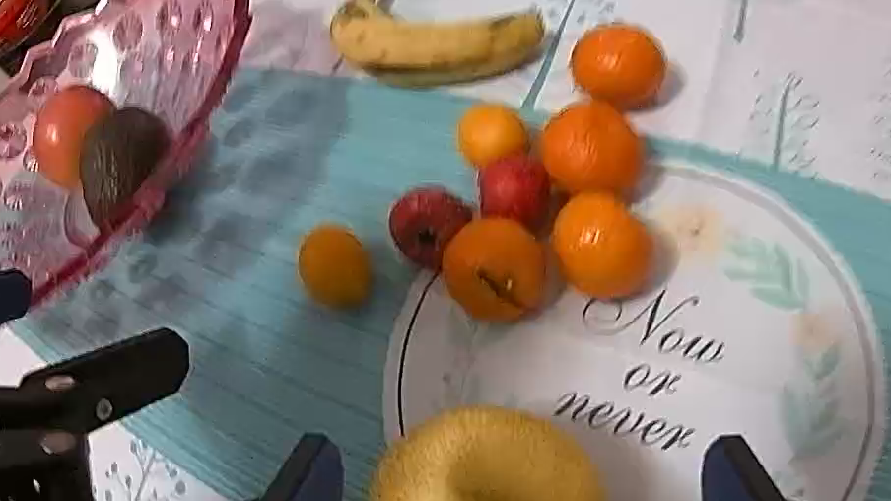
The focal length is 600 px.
- Which one, the banana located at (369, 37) or the small orange located at (604, 250), is not the rightmost of the two?
= the banana
- Which way do you tap the small orange located at (604, 250), right or left in this view, to close the gap between it and the banana?
= left
- With pixel rows counted downward from the top edge, which has the larger row number, the yellow fruit located at (335, 268) or the banana?
= the yellow fruit
